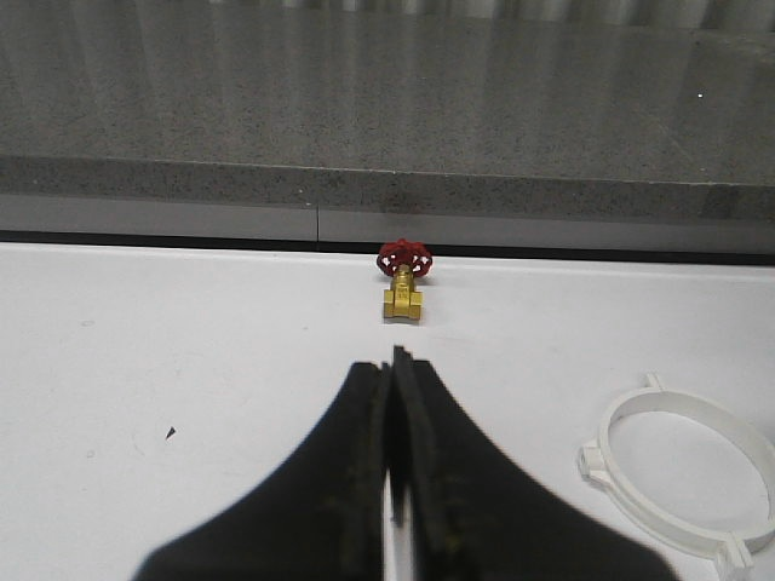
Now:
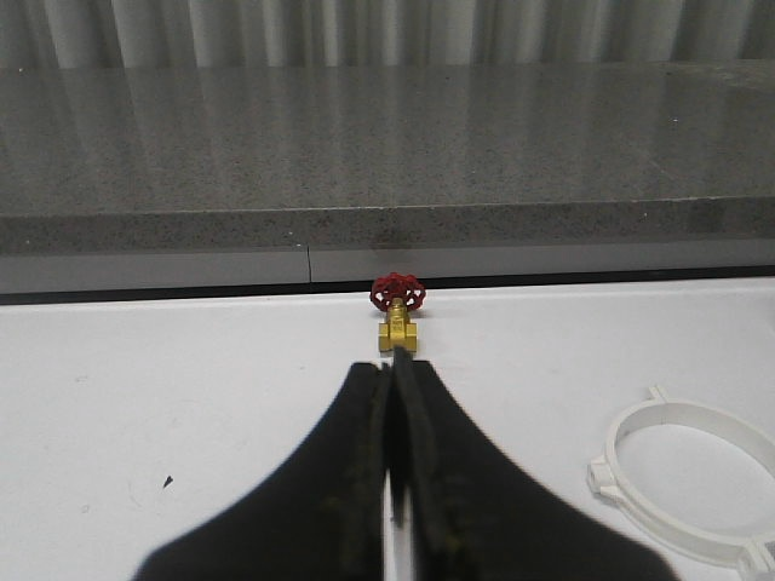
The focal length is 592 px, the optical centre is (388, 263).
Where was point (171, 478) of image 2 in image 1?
[174, 430]
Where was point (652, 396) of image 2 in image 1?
[649, 383]
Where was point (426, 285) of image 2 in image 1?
[434, 252]
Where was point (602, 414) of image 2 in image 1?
[598, 395]
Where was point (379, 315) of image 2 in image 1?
[385, 280]
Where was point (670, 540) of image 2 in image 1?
[654, 525]
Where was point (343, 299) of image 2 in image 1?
[349, 260]
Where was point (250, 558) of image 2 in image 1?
on the gripper
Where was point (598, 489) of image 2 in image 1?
[588, 472]
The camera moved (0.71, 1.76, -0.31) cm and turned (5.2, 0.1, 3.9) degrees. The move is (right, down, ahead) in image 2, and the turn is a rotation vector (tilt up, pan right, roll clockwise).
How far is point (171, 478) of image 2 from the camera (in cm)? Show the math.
In image 1: (174, 430)
Lens distortion: small
With the camera's turn undone = (174, 430) rotated by (-5.2, -0.1, -3.9) degrees = (180, 505)
Disparity in y = 505 - 478 = 27 px
Pixels from centre = 505 - 263 = 242 px
Depth = (focal length × move down - pixels from centre × move ahead) / disparity = (592 × 1.76 - 242 × (-0.31)) / 27 = (1041.92 - (-75.02)) / 27 = 1116.94 / 27 = 41.4 cm
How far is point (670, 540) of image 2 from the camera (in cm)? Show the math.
In image 1: (654, 525)
Lens distortion: small
With the camera's turn undone = (654, 525) rotated by (-5.2, -0.1, -3.9) degrees = (684, 572)
Disparity in y = 572 - 540 = 32 px
Pixels from centre = 572 - 263 = 309 px
Depth = (focal length × move down - pixels from centre × move ahead) / disparity = (592 × 1.76 - 309 × (-0.31)) / 32 = (1041.92 - (-95.79)) / 32 = 1137.71 / 32 = 35.6 cm
